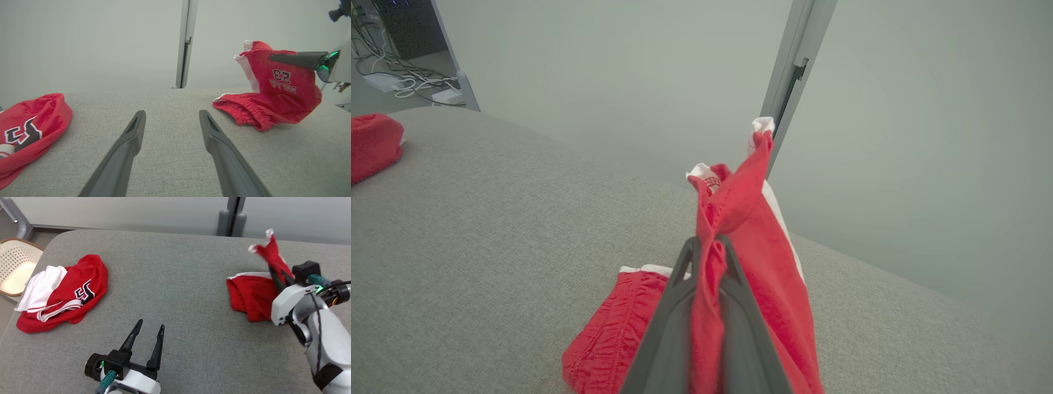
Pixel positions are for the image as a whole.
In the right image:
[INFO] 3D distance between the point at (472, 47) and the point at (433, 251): 86.5 cm
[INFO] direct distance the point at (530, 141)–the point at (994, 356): 61.0 cm
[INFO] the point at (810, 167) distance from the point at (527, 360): 52.9 cm
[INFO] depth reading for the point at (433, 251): 22.7 cm
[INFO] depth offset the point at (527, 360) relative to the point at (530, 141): -21.1 cm
